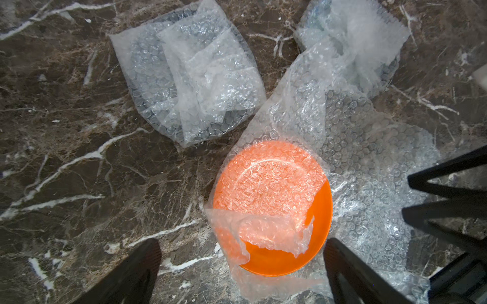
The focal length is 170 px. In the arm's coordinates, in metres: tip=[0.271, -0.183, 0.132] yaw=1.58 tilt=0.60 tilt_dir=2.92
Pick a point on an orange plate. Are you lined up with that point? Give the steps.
Orange plate: at (271, 263)
Going straight down, the gripper lands at: (227, 209)
Error right in the image ≈ 0.053 m
Error up in the image ≈ -0.061 m
Image right, in the arm's axes = (cos(yaw), sin(yaw)) = (cos(1.58), sin(1.58)) = (-0.009, 1.000)
Image up, in the arm's axes = (-sin(yaw), cos(yaw)) = (-1.000, -0.009)
Move = error right × image right + error up × image up = 0.053 × (-0.009, 1.000) + (-0.061) × (-1.000, -0.009) = (0.061, 0.054) m
New position = tip + move = (0.271, -0.183) + (0.061, 0.054) = (0.332, -0.129) m
Length of the move = √(0.061² + 0.054²) = 0.081 m
Lined up (within 0.02 m)? 0.081 ≥ 0.02, so no
